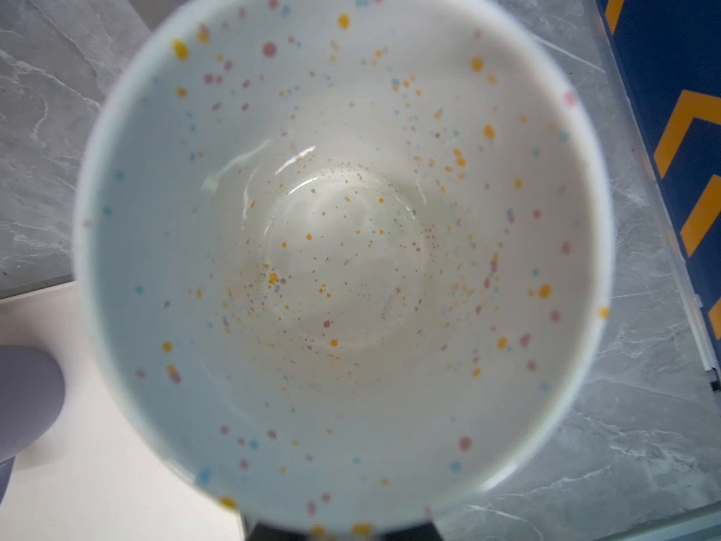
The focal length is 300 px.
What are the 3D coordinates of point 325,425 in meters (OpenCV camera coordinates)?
(-0.009, 0.036, 0.076)

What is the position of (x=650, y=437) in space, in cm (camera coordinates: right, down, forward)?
(24.9, 13.4, 28.0)

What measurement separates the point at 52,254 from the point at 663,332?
1.796 feet

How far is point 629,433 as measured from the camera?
279mm

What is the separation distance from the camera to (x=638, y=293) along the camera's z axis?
0.29m

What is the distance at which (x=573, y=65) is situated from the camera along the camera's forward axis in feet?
1.00

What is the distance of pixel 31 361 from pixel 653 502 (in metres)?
0.52

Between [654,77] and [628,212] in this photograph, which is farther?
[654,77]

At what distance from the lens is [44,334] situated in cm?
24.6

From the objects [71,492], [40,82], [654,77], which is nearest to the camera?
[71,492]

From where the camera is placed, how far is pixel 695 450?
282mm

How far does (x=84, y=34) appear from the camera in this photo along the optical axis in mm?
272

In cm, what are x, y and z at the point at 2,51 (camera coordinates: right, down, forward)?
(-34.2, -19.6, 26.5)

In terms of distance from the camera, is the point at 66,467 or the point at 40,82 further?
the point at 40,82

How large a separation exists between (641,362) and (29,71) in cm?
61.6

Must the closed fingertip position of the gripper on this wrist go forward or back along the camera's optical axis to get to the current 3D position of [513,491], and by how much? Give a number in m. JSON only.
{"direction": "forward", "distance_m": 0.172}

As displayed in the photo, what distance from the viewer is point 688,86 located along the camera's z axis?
30.7 cm

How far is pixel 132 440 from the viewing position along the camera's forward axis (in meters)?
0.25

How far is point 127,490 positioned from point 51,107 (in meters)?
0.33

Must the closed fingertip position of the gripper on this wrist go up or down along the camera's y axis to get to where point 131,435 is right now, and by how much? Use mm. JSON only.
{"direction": "down", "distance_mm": 80}

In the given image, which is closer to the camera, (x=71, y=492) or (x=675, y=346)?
(x=71, y=492)

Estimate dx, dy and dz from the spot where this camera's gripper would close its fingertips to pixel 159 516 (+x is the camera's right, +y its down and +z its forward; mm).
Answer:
(-157, 139, 147)

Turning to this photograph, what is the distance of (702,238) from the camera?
32.7cm

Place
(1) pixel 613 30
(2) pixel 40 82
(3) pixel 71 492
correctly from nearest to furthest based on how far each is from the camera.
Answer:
(3) pixel 71 492
(2) pixel 40 82
(1) pixel 613 30

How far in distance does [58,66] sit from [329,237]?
348mm

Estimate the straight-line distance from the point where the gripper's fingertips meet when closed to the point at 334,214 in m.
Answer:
0.08

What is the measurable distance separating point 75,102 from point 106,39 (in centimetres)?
6.5
